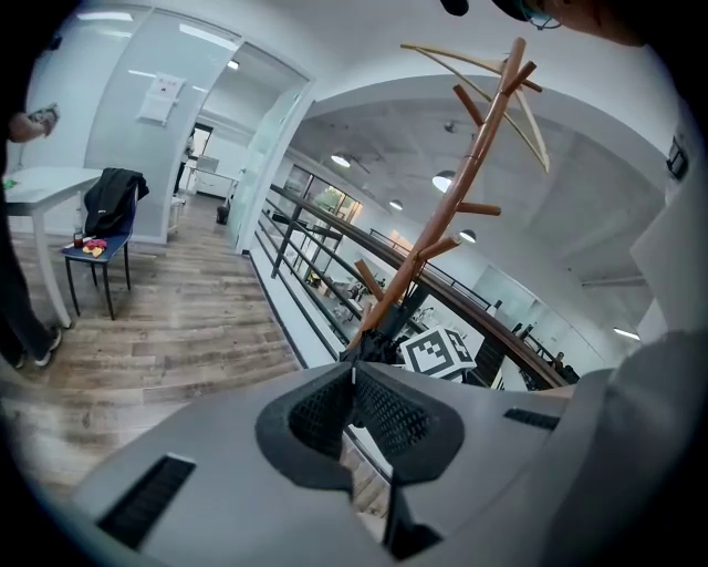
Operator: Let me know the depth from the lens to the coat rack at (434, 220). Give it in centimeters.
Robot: Around 26.5 centimeters.
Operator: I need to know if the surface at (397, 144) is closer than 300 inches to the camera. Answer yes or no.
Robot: Yes.
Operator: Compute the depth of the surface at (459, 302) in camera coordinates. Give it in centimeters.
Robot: Around 61.7 centimeters.
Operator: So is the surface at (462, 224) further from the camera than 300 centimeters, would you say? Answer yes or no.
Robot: Yes.
